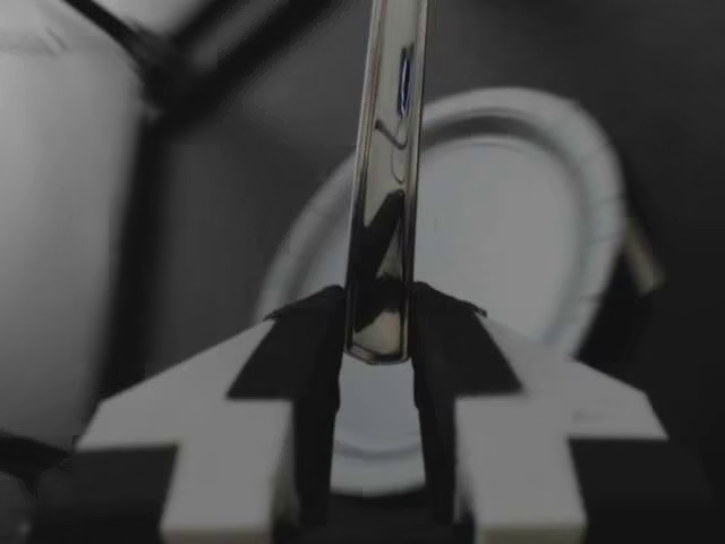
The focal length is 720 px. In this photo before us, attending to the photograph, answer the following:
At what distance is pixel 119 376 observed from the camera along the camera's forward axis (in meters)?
0.597

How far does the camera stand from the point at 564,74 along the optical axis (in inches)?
16.44

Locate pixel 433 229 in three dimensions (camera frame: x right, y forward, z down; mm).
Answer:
(28, 427, -23)

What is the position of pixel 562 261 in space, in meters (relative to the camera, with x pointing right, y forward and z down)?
(0.087, 0.355, -0.003)

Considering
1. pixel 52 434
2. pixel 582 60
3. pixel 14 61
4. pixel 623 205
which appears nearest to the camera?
pixel 623 205

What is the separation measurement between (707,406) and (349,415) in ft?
0.629

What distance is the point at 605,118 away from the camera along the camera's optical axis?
1.258 ft

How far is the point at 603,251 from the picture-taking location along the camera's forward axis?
0.325 m

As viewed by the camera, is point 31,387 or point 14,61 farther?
point 14,61

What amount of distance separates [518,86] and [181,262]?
0.326 meters

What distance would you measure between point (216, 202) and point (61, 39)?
32.2 centimetres

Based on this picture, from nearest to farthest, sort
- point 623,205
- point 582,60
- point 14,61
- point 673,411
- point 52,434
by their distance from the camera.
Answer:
point 673,411, point 623,205, point 582,60, point 52,434, point 14,61

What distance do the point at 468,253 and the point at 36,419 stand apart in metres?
0.376

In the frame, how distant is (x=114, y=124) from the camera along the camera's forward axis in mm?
772

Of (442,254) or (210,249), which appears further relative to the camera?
(210,249)

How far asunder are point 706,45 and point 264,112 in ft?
1.274

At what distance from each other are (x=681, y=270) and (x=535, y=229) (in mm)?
81

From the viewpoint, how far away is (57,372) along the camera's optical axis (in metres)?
0.587

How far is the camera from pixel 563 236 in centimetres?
36.2

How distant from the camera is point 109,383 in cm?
60.2

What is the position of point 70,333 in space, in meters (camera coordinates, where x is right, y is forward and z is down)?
(-0.265, 0.610, 0.056)

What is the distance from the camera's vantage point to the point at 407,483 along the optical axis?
34.1 centimetres

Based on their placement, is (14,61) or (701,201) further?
(14,61)
